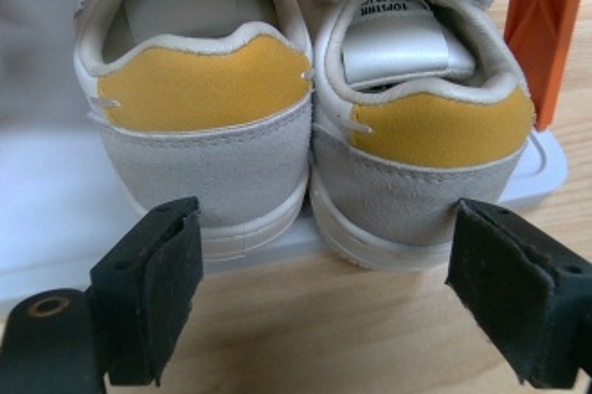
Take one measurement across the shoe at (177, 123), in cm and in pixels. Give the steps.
True span: about 4.6 cm
Endpoints: (98, 123), (310, 123)
Span in pixels = 310 - 98 = 212 px
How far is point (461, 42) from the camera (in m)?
0.094
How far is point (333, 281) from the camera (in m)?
0.143
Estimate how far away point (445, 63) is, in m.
0.091
